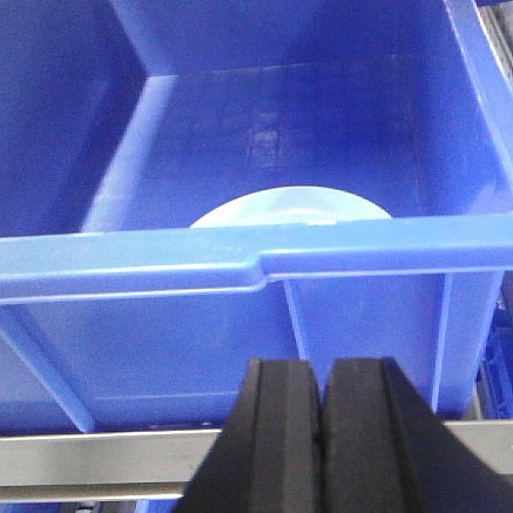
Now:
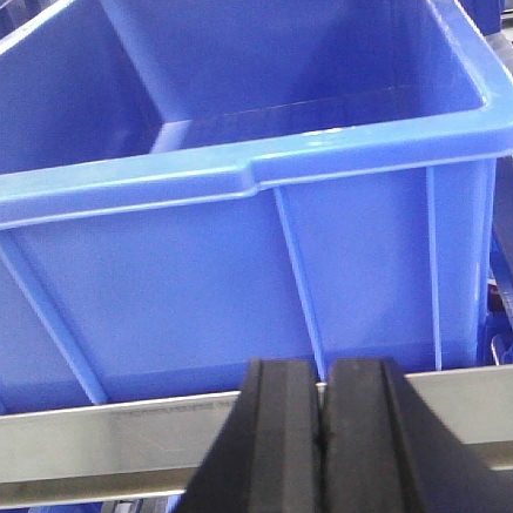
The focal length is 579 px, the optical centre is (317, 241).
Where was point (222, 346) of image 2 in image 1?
[217, 391]
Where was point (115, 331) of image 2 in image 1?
[107, 376]
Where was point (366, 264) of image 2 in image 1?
[372, 335]
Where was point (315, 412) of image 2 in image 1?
on the gripper
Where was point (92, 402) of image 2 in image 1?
[80, 429]
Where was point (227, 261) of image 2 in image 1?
[227, 327]
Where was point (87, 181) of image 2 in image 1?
[82, 264]
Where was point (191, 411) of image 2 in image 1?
[183, 443]
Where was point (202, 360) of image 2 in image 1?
[196, 401]
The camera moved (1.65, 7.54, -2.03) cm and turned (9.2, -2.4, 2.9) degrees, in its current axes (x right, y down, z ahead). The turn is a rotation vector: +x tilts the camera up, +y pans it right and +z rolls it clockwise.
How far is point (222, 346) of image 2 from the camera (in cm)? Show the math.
Match in image 1: (217, 391)
Lens distortion: small
Without the rotation = (217, 391) rotated by (-9.2, 2.4, -2.9) degrees = (247, 499)
Shift in y = 499 - 346 = 153 px
Pixels from centre = 499 - 241 = 258 px
Depth = (focal length × move down - pixels from centre × move ahead) / shift = (579 × 7.54 - 258 × (-2.03)) / 153 = (4365.66 - (-523.74)) / 153 = 4889.4 / 153 = 32.0 cm
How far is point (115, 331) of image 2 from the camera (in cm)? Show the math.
Match in image 1: (107, 376)
Lens distortion: small
Without the rotation = (107, 376) rotated by (-9.2, 2.4, -2.9) degrees = (133, 486)
Shift in y = 486 - 331 = 155 px
Pixels from centre = 486 - 241 = 245 px
Depth = (focal length × move down - pixels from centre × move ahead) / shift = (579 × 7.54 - 245 × (-2.03)) / 155 = (4365.66 - (-497.35)) / 155 = 4863.01 / 155 = 31.4 cm
